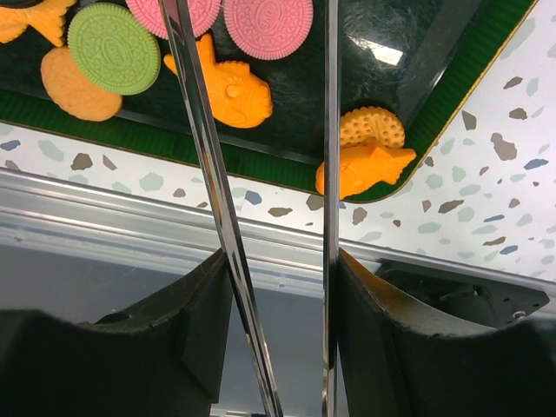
[request] how far away is the spot at pixel (139, 241) from the spot at pixel (257, 282)
Options: 9.9 inches | 2.2 inches | 1.0 inches | 4.7 inches
[reply] 4.7 inches
[request] the depth at the spot at pixel (372, 76)?
Options: 7.9 inches | 4.3 inches
[reply] 7.9 inches
[request] Straight-line distance, the spot at pixel (452, 217) to the spot at pixel (372, 76)?
Options: 6.0 inches | 21.1 inches | 9.1 inches | 13.9 inches
[reply] 6.0 inches
[request] How far away does the spot at pixel (257, 282) sit from the point where this was shot?
Options: 128.2 inches | 13.6 inches | 28.8 inches | 60.8 inches
[reply] 13.6 inches
[request] Based on this photo, what's the distance between the spot at pixel (56, 221) and the spot at pixel (542, 161)?
Options: 15.2 inches | 9.9 inches | 23.4 inches
[reply] 15.2 inches
[request] How much distance separates the camera from the spot at pixel (139, 241)?
Options: 12.0 inches | 17.4 inches
[reply] 12.0 inches
[request] How far does the spot at pixel (56, 221) lie from the point of view of this shot?
Options: 24.7 inches | 11.2 inches | 16.7 inches
[reply] 11.2 inches
[request] So how far away from us is the spot at pixel (308, 234) in this picture?
Options: 18.9 inches | 7.5 inches | 11.9 inches | 30.0 inches
[reply] 11.9 inches
